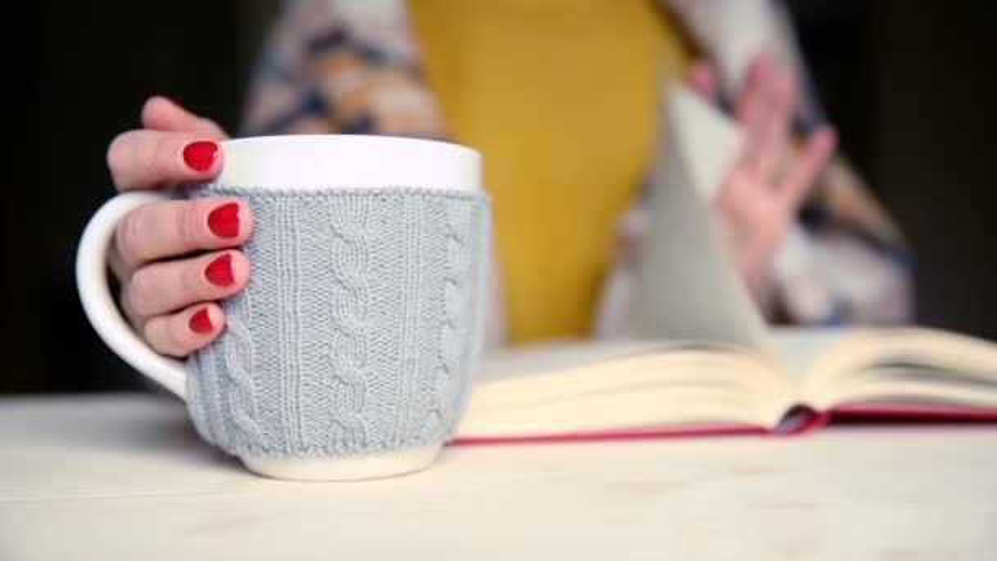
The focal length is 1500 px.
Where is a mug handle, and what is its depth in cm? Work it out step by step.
Position in the image: (105, 301)
Edge pixels: (95, 214), (177, 396)
Size in the image = √((177 − 95)² + (396 − 214)²) = 200 px
Real size ≈ 6.5 cm
Depth = focal length × real size ÷ size in the image = 1500 × 6.5 ÷ 200 = 48.8 cm
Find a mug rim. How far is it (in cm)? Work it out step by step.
Position in the image: (346, 161)
Edge pixels: (225, 161), (481, 164)
Size in the image = √((481 − 225)² + (164 − 161)²) = 256 px
Real size ≈ 7.9 cm
Depth = focal length × real size ÷ size in the image = 1500 × 7.9 ÷ 256 = 46.3 cm
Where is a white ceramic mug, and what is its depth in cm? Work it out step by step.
Position in the image: (330, 305)
Edge pixels: (199, 427), (478, 168)
Size in the image = √((478 − 199)² + (427 − 168)²) = 381 px
Real size ≈ 11.9 cm
Depth = focal length × real size ÷ size in the image = 1500 × 11.9 ÷ 381 = 46.9 cm
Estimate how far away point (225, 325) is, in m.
0.47
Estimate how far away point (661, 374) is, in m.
0.57
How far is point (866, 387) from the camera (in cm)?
58.7
